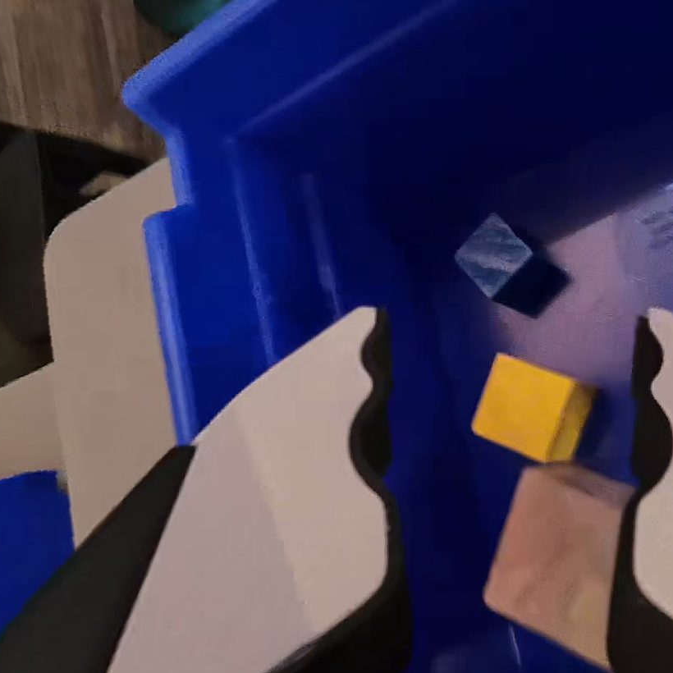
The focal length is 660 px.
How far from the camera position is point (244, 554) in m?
0.079

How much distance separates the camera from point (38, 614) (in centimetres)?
7.8

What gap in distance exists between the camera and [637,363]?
11.2cm

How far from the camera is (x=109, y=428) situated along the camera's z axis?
0.384 m

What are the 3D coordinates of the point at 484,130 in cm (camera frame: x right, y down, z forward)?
(4.6, -6.2, 19.9)

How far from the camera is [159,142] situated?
1.694 meters

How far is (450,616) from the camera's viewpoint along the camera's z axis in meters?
0.186

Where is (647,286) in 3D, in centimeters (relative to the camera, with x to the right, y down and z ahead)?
(9.6, -1.6, 18.9)

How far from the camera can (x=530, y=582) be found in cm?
16.1

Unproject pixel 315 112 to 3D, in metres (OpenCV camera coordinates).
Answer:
(-0.003, -0.059, 0.187)

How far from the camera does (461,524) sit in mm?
205

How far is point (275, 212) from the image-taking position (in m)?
0.196
